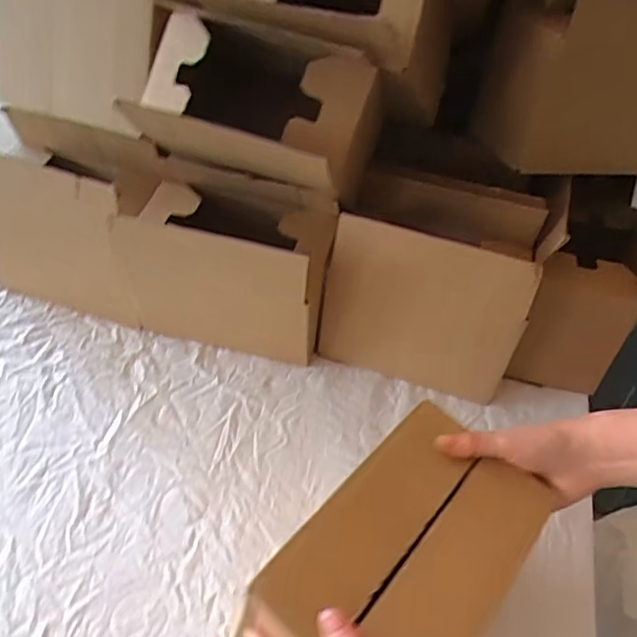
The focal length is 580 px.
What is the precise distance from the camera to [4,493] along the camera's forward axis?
1.980ft

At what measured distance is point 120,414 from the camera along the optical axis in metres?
0.692

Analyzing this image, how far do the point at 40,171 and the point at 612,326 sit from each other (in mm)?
687

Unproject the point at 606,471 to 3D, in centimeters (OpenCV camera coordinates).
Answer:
(22.5, 12.0, 45.3)

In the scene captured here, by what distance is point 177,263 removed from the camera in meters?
0.662

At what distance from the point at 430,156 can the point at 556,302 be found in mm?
289

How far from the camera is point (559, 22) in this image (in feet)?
2.037

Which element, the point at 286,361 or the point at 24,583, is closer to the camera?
the point at 24,583

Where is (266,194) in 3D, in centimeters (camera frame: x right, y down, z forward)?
(-6.2, -15.0, 70.1)

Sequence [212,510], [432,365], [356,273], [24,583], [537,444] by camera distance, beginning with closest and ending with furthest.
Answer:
[537,444]
[24,583]
[212,510]
[356,273]
[432,365]

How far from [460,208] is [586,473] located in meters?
0.351

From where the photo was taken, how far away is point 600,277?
0.684 m

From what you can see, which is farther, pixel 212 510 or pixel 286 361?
pixel 286 361

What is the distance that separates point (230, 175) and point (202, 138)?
9.1 cm

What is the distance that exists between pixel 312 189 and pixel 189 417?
1.003 feet

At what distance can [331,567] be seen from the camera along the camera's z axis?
402 mm

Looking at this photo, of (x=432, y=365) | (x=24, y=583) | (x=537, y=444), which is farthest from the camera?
(x=432, y=365)

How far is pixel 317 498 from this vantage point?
2.025 feet

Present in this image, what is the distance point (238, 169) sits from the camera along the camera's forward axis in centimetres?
66.6

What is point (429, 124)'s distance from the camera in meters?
0.757

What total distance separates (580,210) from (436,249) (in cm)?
28.5

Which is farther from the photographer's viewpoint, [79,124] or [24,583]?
[79,124]

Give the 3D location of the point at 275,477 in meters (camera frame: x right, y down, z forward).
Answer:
(-0.048, 0.176, 0.640)
